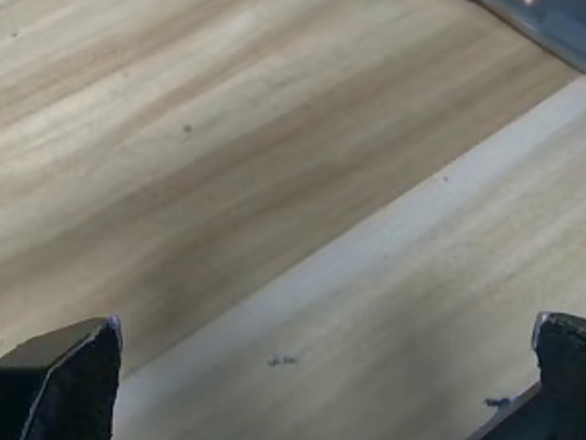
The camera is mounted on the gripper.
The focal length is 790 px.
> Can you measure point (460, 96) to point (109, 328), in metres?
Roughly 0.135 m.
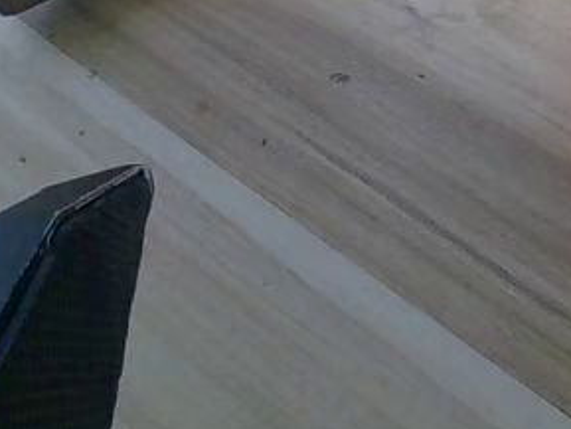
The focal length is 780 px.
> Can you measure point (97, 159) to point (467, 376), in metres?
Roughly 0.088 m.
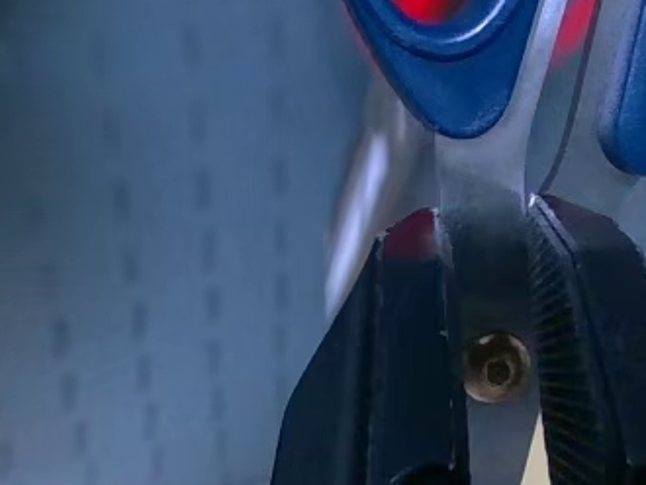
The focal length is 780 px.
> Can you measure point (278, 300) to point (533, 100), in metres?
Roughly 0.215 m.
